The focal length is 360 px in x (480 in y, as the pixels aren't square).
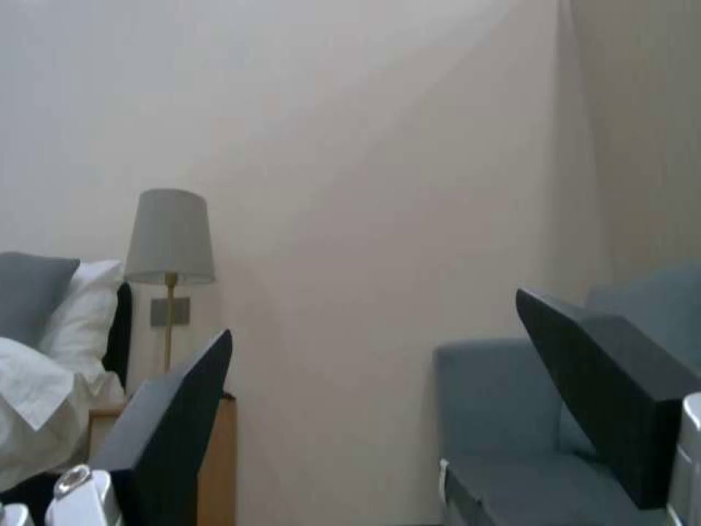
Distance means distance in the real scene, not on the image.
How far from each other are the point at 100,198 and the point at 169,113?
0.423 metres

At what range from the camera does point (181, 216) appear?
1.281 m

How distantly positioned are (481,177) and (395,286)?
1.694ft

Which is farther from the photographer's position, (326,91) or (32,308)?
(326,91)

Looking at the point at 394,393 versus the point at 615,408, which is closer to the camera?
the point at 615,408

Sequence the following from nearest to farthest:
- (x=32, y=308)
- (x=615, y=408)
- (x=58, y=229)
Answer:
(x=615, y=408)
(x=32, y=308)
(x=58, y=229)

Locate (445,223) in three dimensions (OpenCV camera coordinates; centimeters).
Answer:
(40.7, -11.8, 151.6)

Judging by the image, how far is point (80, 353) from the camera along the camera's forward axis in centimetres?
128.6

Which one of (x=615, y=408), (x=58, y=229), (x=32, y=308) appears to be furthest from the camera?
(x=58, y=229)

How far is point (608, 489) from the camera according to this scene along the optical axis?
78.0cm

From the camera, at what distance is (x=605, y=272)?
145.6 centimetres

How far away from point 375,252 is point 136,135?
1.175 meters

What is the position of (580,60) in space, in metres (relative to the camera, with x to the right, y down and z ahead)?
(1.005, -0.653, 1.535)

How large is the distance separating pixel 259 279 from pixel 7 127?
4.400 feet

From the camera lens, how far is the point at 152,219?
125.0 cm

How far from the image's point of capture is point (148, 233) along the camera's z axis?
1240mm

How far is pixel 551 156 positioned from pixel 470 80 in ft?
1.405

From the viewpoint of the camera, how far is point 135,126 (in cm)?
164.6

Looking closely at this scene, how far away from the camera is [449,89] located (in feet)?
5.203

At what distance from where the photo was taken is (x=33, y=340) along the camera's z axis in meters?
1.177

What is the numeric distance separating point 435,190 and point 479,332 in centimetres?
48.1

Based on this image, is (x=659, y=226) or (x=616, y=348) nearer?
(x=616, y=348)

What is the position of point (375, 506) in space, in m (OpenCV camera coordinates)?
(0.100, 0.705, 1.360)
